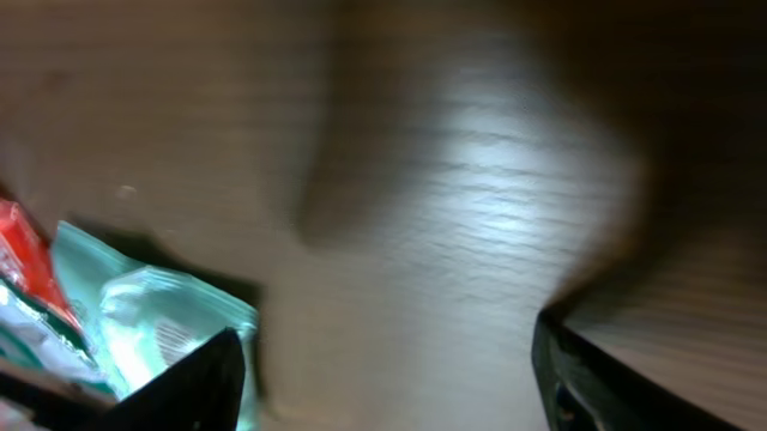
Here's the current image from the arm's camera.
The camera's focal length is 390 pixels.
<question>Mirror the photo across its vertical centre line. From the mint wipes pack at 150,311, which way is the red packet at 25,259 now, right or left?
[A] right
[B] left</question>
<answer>A</answer>
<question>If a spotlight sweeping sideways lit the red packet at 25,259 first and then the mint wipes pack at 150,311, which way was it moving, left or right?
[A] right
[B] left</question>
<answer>A</answer>
